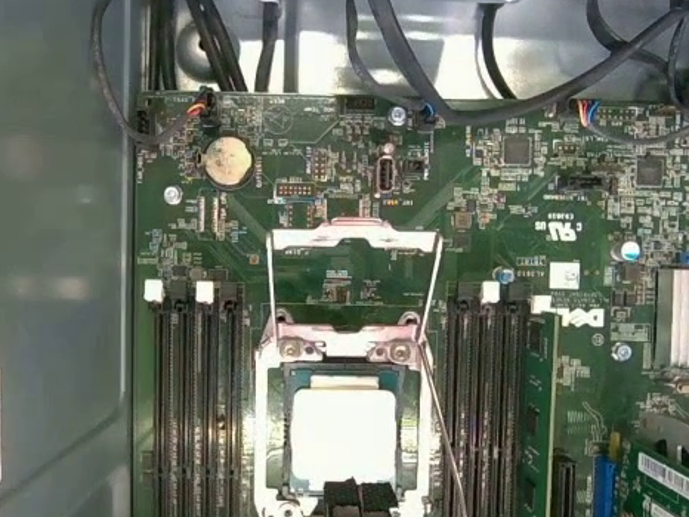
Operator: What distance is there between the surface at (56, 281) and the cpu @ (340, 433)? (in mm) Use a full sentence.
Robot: The estimated distance from the cpu @ (340, 433) to the surface at (56, 281) is 128 millimeters.
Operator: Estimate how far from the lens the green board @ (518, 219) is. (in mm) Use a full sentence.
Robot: The z-distance from the camera to the green board @ (518, 219) is 257 millimeters.
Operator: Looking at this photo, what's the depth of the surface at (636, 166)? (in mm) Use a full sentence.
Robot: Relative to the camera, the surface at (636, 166) sits at a depth of 260 millimeters.
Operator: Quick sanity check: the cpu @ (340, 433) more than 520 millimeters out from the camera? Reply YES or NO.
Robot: NO
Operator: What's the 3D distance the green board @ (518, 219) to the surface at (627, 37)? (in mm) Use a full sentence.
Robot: The Euclidean distance from the green board @ (518, 219) to the surface at (627, 37) measures 103 millimeters.
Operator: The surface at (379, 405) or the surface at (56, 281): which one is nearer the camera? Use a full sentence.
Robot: Between the surface at (56, 281) and the surface at (379, 405), the nearer to the camera turns out to be the surface at (56, 281).
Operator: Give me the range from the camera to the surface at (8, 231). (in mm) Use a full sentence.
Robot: The camera's distance to the surface at (8, 231) comes out to 152 millimeters.
